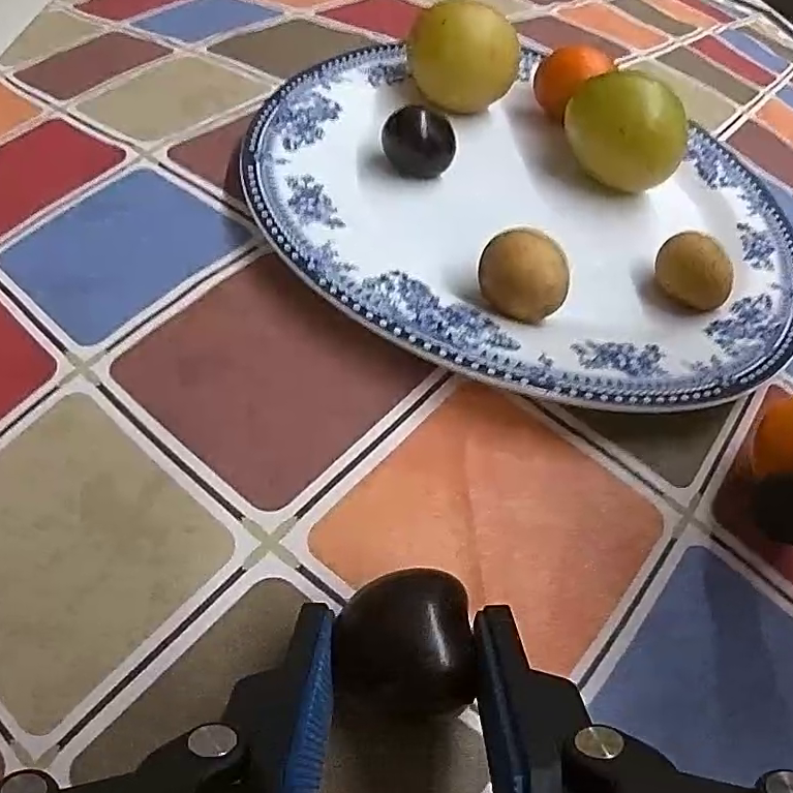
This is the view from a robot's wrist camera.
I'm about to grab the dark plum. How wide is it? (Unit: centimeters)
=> Around 2.5cm
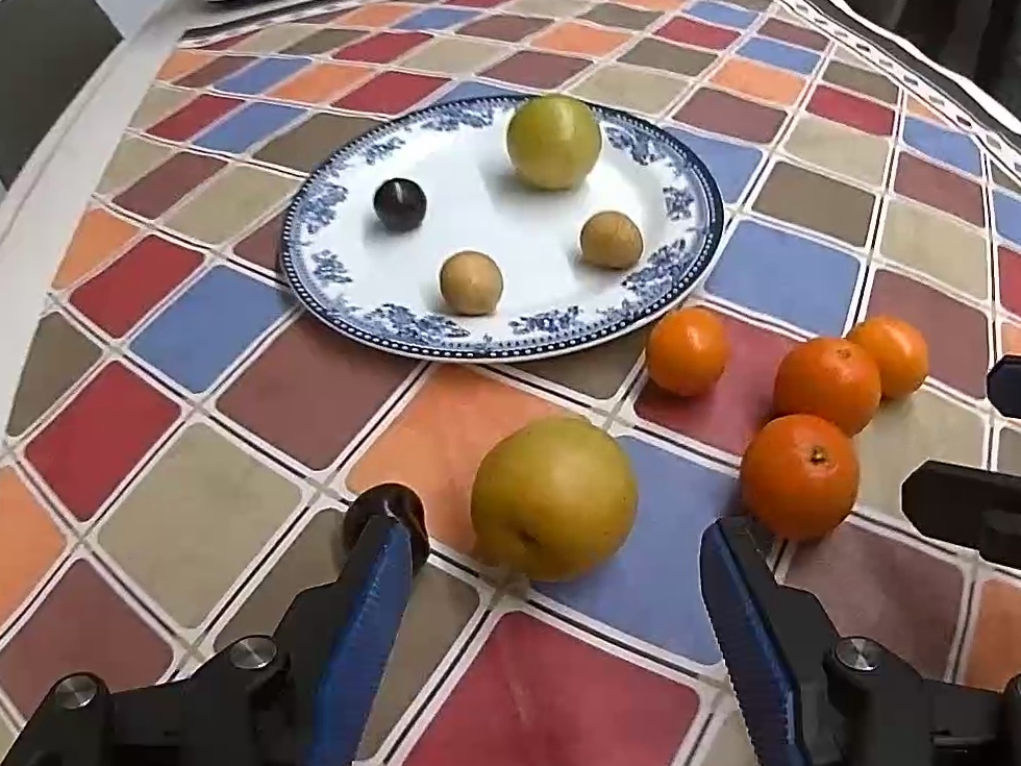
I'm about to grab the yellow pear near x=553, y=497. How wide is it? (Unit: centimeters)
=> Around 4.7cm
